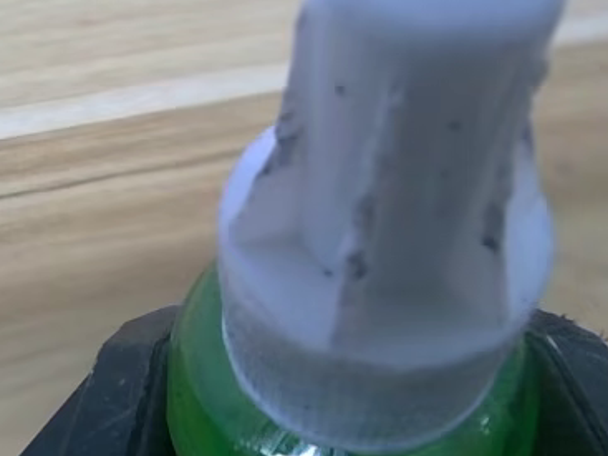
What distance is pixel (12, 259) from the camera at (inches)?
5.0 in
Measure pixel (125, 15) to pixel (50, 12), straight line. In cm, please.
2.2 cm
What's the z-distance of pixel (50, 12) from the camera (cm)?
19.1 cm
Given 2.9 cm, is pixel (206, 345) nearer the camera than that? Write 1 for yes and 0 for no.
0
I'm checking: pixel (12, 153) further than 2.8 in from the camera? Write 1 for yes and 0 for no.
1
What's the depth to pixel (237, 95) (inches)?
6.4 in
